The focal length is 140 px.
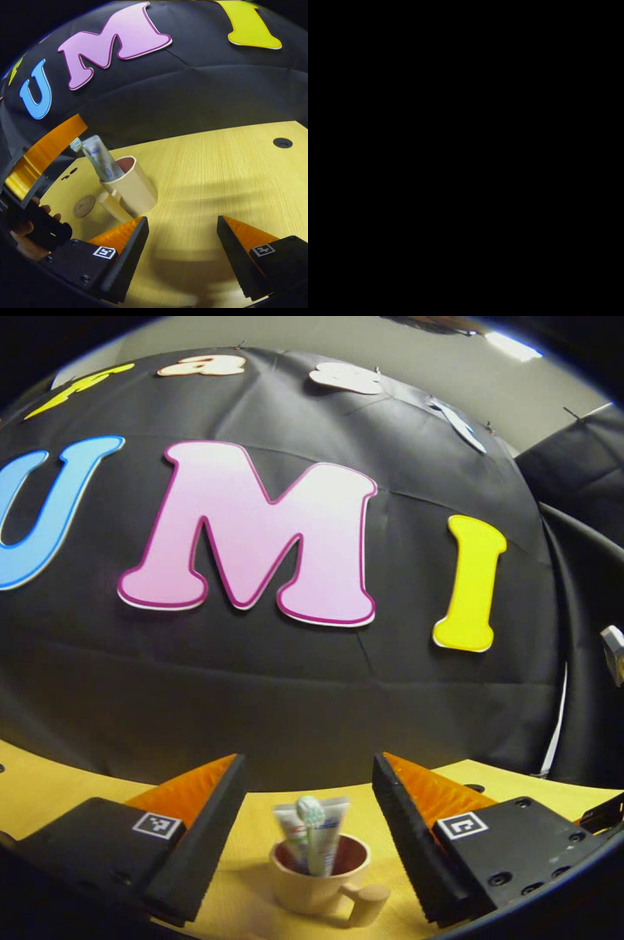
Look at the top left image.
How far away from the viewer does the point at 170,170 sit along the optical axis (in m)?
0.320

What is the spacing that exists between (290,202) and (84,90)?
605mm

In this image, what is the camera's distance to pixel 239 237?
76 mm

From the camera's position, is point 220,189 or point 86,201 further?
point 86,201

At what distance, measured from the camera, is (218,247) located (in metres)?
0.122

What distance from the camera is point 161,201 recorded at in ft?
0.800

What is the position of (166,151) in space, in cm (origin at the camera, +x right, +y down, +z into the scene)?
(3.6, -0.6, 40.4)

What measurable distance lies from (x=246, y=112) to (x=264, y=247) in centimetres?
39.5

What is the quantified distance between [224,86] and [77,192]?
58.8 cm

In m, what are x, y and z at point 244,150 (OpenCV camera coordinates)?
(0.203, -0.011, 0.262)

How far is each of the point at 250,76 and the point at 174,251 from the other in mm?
457

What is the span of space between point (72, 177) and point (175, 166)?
1.637ft

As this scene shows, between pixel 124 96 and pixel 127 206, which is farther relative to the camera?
pixel 124 96

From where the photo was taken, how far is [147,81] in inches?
12.99

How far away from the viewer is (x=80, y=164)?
2.162ft

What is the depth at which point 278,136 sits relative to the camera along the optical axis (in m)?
0.240

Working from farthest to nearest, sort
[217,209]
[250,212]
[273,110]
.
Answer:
[273,110] → [217,209] → [250,212]

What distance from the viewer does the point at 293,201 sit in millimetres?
108

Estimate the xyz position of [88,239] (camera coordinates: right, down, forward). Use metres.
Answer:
(-0.155, 0.202, 0.218)

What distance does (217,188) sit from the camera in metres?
0.213

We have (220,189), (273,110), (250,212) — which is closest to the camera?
(250,212)

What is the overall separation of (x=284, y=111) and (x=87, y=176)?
0.737m

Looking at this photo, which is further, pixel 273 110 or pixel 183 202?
pixel 273 110
